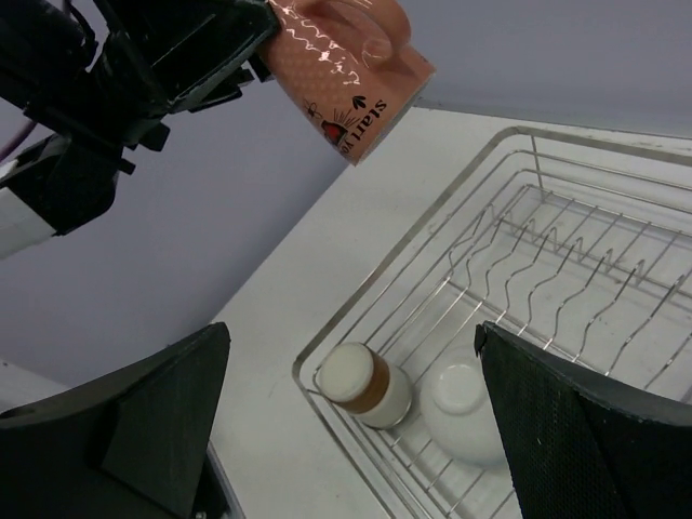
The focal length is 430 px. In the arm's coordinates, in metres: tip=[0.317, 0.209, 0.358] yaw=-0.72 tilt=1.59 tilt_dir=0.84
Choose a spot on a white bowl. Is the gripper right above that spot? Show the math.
White bowl: at (455, 400)
Going straight down, the gripper lands at: (557, 505)
Offset right in the image ≈ -0.048 m
Offset up in the image ≈ 0.075 m
Image right, in the arm's axes = (cos(yaw), sin(yaw)) = (cos(-0.72), sin(-0.72)) = (0.752, -0.659)
Image up, in the arm's axes = (-sin(yaw), cos(yaw)) = (0.659, 0.752)
Move = offset right · image right + offset up · image up = -0.048 · (0.752, -0.659) + 0.075 · (0.659, 0.752) = (0.013, 0.088) m
Goal = tip + move = (0.317, 0.209) + (0.013, 0.088) = (0.330, 0.297) m
Distance to move = √(0.013² + 0.088²) = 0.089 m
Lined up (within 0.02 m)? 0.089 ≥ 0.02, so no
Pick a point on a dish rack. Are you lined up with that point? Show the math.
Dish rack: at (558, 238)
Going straight down, the gripper lands at: (557, 505)
Offset right in the image ≈ 0.084 m
Offset up in the image ≈ 0.283 m
Image right, in the arm's axes = (cos(yaw), sin(yaw)) = (cos(-0.72), sin(-0.72)) = (0.752, -0.659)
Image up, in the arm's axes = (-sin(yaw), cos(yaw)) = (0.659, 0.752)
Move = offset right · image right + offset up · image up = 0.084 · (0.752, -0.659) + 0.283 · (0.659, 0.752) = (0.250, 0.157) m
Goal = tip + move = (0.317, 0.209) + (0.250, 0.157) = (0.567, 0.366) m
Distance to move = √(0.250² + 0.157²) = 0.295 m
Lined up (within 0.02 m)? 0.295 ≥ 0.02, so no
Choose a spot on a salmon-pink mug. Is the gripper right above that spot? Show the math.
Salmon-pink mug: at (342, 58)
Going straight down, the gripper lands at: (557, 505)
Offset right in the image ≈ 0.014 m, ignoring height (the point only appears left of the landing spot because of the viewpoint)
Offset up in the image ≈ 0.123 m
Image right, in the arm's axes = (cos(yaw), sin(yaw)) = (cos(-0.72), sin(-0.72)) = (0.752, -0.659)
Image up, in the arm's axes = (-sin(yaw), cos(yaw)) = (0.659, 0.752)
Move = offset right · image right + offset up · image up = 0.014 · (0.752, -0.659) + 0.123 · (0.659, 0.752) = (0.092, 0.083) m
Goal = tip + move = (0.317, 0.209) + (0.092, 0.083) = (0.409, 0.292) m
Distance to move = √(0.092² + 0.083²) = 0.124 m
Lined up (within 0.02 m)? 0.124 ≥ 0.02, so no
